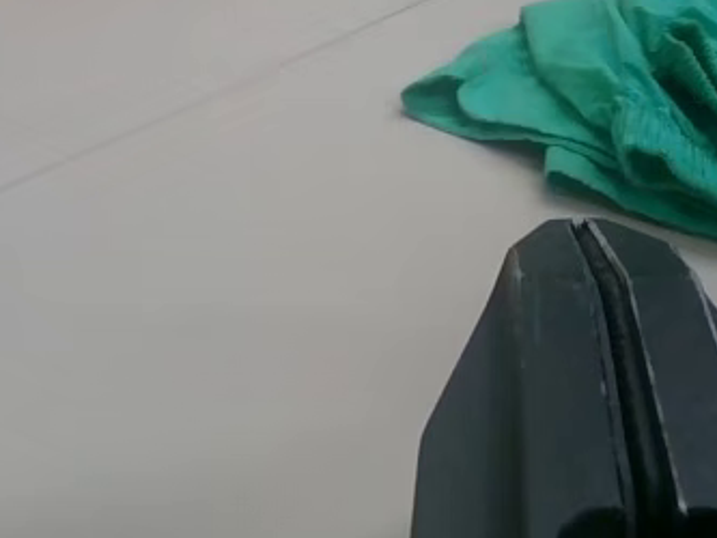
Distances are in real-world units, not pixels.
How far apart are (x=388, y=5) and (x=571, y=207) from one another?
0.22 metres

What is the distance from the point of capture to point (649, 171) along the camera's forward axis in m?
0.34

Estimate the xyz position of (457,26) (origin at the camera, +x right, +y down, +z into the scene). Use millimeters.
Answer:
(57, -141, 483)

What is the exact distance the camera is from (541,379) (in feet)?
0.21

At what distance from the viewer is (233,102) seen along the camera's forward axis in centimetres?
38.0

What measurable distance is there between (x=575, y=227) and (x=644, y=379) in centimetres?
2.7

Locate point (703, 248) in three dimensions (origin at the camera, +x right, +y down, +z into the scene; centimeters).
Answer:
(13.8, -0.7, 32.7)

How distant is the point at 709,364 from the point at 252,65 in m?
0.37

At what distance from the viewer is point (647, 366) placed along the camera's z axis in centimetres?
6.6

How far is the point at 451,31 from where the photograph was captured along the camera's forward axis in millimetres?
476

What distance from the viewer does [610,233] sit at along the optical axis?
8.5 centimetres

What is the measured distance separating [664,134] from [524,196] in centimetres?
6.4

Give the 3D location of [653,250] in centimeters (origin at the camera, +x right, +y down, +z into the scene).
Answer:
(2.9, -0.2, 8.1)

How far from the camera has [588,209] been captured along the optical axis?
1.116 ft

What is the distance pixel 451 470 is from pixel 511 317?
1.4 centimetres

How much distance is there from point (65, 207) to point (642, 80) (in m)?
0.24

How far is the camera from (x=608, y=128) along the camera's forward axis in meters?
0.35

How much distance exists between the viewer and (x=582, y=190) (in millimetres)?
352
